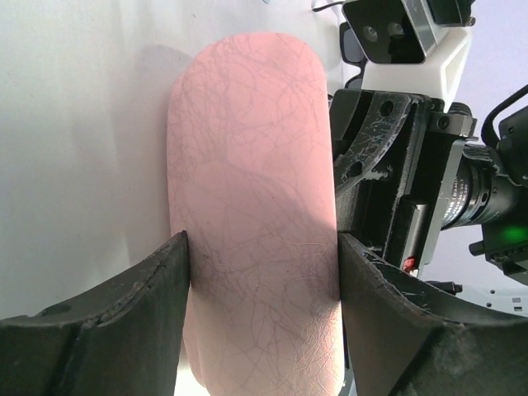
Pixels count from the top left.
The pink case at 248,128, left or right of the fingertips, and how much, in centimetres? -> Approximately 0.6 centimetres left.
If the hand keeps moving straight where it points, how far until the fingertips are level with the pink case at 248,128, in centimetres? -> Around 2.4 centimetres to go.
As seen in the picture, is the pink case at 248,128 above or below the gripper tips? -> In the picture, the pink case at 248,128 is above the gripper tips.
